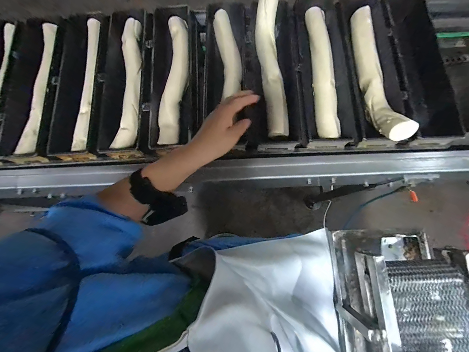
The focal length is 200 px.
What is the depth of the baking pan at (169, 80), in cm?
48.6
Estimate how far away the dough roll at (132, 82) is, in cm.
48.5
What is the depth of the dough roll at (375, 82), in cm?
44.6
